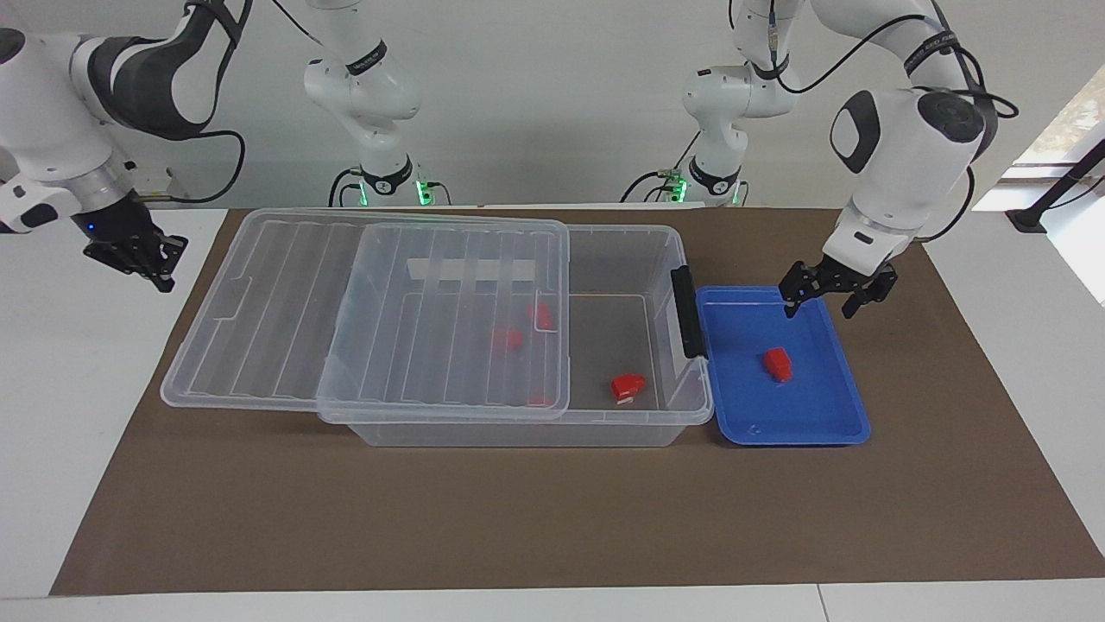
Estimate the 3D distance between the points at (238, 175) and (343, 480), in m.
1.49
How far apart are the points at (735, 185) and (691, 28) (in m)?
0.54
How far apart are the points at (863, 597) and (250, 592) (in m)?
0.90
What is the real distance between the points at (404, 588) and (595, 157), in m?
1.53
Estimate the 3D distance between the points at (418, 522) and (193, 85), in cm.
66.2
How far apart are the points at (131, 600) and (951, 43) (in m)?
1.34
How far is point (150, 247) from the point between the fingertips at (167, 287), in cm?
10.0
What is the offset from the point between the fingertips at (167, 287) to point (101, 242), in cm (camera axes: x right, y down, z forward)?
1.0, -5.0, -12.6
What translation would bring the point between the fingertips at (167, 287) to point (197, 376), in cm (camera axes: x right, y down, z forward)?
5.8, 13.0, -2.0
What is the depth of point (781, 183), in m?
2.04
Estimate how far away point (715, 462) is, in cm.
90.0
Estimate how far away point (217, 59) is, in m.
0.64
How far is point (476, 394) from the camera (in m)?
0.76
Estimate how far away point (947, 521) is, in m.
0.85
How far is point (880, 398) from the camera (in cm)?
97.4
